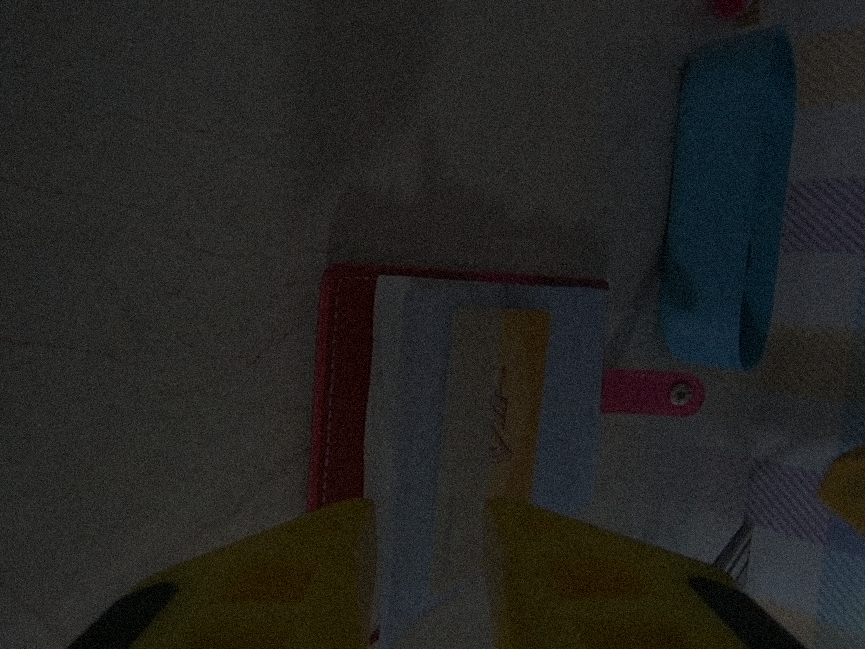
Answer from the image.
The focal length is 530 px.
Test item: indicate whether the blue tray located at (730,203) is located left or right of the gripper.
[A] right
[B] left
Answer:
A
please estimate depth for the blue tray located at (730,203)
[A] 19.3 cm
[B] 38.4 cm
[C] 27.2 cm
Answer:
C
